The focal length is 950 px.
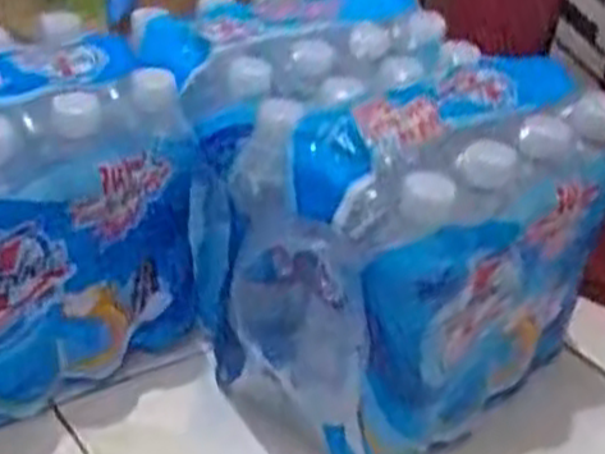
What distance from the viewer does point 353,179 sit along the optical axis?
61.5 centimetres

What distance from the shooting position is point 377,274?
0.587 meters

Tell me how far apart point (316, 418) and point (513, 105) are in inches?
10.01

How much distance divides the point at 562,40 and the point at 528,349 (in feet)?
0.840

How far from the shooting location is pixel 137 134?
65.8 centimetres

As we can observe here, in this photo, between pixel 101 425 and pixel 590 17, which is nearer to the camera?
pixel 101 425

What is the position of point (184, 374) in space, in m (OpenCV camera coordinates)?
(-0.094, 0.118, 0.756)

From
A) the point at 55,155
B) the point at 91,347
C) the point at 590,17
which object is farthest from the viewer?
the point at 590,17

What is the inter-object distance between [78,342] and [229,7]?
30.2 cm

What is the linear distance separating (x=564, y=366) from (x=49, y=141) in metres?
0.428

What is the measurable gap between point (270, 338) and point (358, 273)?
117 mm

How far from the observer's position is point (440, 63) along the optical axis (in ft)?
2.376

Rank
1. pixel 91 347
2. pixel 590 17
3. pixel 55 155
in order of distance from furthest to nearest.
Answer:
pixel 590 17, pixel 91 347, pixel 55 155

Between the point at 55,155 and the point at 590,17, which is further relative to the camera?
the point at 590,17

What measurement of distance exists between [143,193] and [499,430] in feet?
1.000

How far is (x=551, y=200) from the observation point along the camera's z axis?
2.080 feet

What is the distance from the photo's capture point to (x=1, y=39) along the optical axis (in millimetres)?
680

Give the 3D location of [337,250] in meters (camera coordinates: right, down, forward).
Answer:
(0.022, 0.015, 0.614)

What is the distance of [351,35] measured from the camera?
30.34 inches

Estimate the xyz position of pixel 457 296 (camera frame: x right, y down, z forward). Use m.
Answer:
(0.093, 0.042, 0.585)

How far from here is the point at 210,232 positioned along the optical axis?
0.707 m

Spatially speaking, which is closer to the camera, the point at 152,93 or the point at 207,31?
the point at 152,93

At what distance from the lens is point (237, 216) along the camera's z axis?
0.672m
